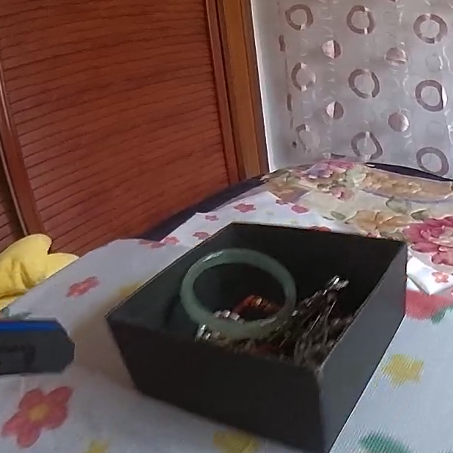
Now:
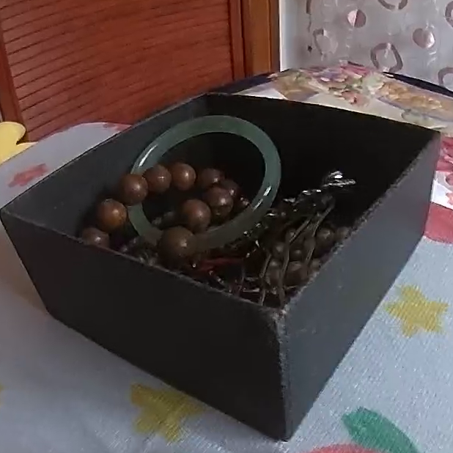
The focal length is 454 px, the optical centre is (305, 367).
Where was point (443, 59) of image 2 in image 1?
[419, 140]
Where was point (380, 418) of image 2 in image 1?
[384, 436]
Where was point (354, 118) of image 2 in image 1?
[340, 237]
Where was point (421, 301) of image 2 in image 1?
[405, 362]
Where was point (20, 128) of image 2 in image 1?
[47, 240]
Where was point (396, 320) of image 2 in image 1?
[389, 376]
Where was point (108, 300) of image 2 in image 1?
[199, 374]
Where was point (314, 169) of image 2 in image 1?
[321, 276]
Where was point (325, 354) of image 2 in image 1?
[344, 398]
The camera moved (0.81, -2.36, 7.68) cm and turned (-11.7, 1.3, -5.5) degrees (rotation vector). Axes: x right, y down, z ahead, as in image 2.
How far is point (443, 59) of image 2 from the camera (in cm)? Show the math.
In image 1: (419, 140)
Lens distortion: too large to triangulate
Depth ≈ 153.4 cm
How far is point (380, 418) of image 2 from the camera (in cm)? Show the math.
In image 1: (384, 436)
Lens distortion: small
Without the rotation = (384, 436) rotated by (11.7, -1.3, 5.5) degrees = (370, 349)
Disparity in y = 349 - 418 = -69 px
Pixels from centre = 349 - 367 = -18 px
Depth = (focal length * move down - pixels from centre * move ahead) / disparity = (454 * (-2.36) - (-18) * 7.68) / (-69) = (-1071.44 - (-138.24)) / (-69) = -933.2 / (-69) = 13.5 cm
